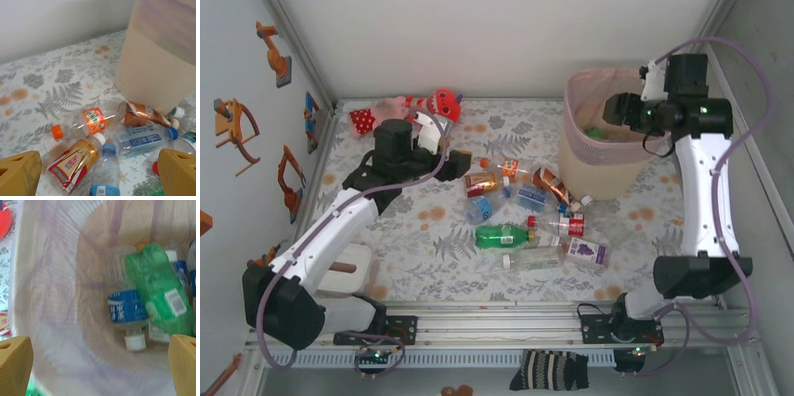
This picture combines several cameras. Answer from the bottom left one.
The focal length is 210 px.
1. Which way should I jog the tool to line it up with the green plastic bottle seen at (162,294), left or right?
Right
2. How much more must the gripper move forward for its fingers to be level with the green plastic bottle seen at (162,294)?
159 millimetres
